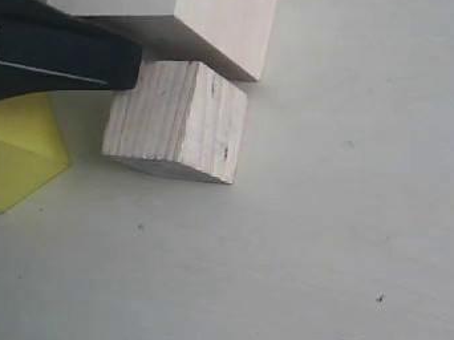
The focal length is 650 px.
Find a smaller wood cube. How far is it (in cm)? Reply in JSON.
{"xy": [177, 126], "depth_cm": 30.6}
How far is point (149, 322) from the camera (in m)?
0.354
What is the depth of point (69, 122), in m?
0.402
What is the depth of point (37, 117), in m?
0.390
